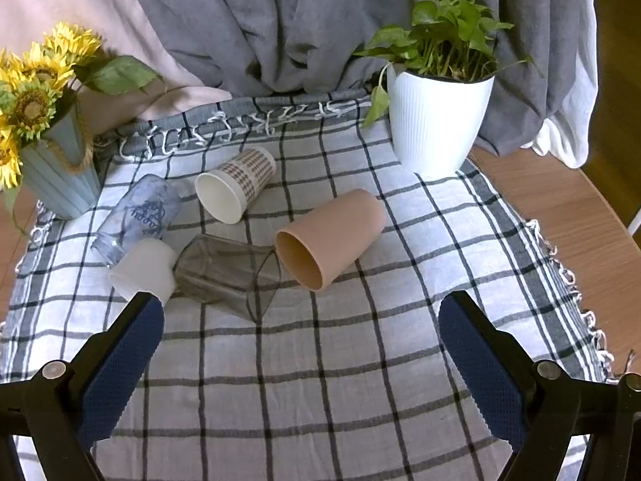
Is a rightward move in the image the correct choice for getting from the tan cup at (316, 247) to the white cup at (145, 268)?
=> no
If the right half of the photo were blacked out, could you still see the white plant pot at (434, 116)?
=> no
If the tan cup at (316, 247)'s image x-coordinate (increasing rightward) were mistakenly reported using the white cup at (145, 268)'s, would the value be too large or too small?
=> too small
